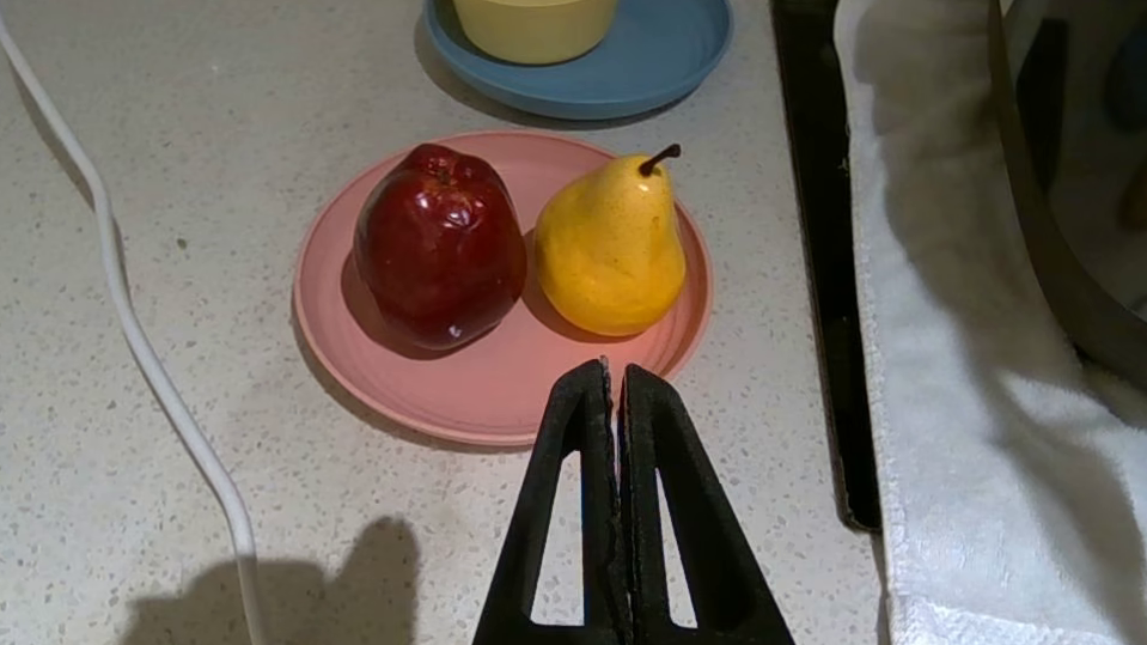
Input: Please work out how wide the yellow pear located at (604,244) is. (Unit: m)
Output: ~0.065 m
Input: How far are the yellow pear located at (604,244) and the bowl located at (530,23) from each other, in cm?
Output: ~21.2 cm
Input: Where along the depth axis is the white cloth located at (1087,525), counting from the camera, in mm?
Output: ~333 mm
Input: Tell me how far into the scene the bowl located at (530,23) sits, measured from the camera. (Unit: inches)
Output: ~18.3 in
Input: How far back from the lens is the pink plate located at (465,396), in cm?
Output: ~36.1 cm
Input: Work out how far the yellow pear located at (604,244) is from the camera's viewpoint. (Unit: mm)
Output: ~334 mm
